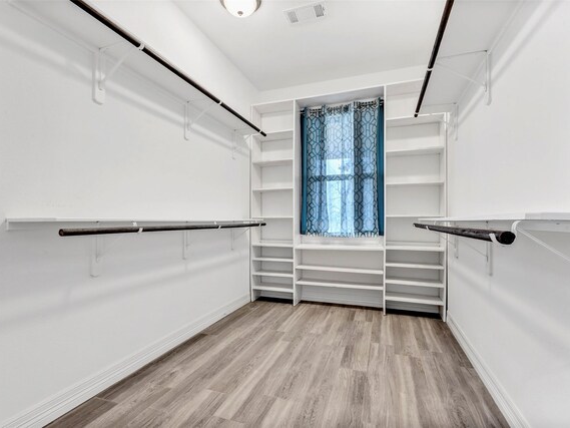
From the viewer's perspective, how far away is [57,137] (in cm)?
151

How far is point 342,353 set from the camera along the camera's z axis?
2.35 meters

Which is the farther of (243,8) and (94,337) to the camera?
(243,8)

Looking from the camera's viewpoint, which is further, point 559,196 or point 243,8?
point 243,8

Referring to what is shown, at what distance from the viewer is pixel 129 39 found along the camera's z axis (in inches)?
60.9

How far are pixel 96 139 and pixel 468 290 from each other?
283 cm

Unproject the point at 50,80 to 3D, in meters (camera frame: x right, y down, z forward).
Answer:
(-1.23, -0.70, 1.48)

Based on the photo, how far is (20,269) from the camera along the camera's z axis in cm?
134

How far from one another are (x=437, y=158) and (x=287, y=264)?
2235mm

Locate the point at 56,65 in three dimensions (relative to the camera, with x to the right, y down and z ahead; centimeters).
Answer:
(-122, -79, 151)

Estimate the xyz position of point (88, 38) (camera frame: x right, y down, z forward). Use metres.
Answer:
(-1.11, -0.99, 1.61)

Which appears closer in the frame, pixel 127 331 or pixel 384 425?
pixel 384 425

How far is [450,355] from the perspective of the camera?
2.32 meters

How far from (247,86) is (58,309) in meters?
3.21

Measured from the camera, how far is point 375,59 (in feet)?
11.0

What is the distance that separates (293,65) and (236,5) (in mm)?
1248

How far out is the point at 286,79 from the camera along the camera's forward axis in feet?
12.5

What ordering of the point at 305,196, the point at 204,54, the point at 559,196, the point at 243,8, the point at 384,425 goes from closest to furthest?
the point at 559,196 < the point at 384,425 < the point at 243,8 < the point at 204,54 < the point at 305,196

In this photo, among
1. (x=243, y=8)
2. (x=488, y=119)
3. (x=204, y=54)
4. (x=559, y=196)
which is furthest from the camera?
(x=204, y=54)

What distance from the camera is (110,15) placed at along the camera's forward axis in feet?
5.99

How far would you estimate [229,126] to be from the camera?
10.6ft

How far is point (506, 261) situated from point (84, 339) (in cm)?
239

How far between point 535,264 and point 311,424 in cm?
132
